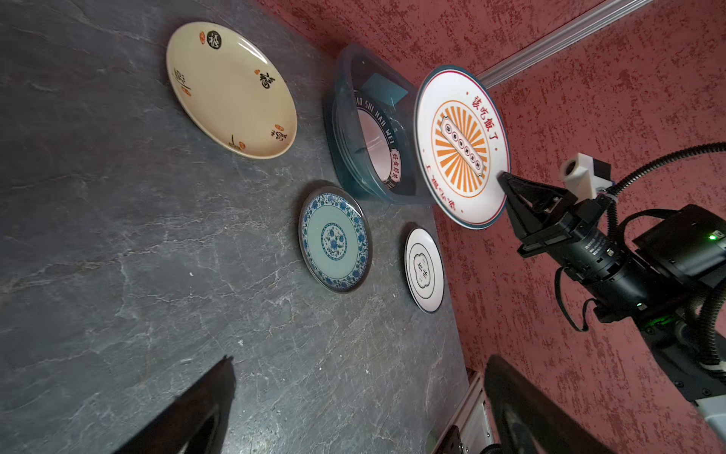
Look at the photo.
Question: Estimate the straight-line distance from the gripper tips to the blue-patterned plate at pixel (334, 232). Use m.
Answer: 0.306

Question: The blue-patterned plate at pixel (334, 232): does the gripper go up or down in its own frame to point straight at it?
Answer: down

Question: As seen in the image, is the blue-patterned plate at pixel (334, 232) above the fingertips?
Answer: yes

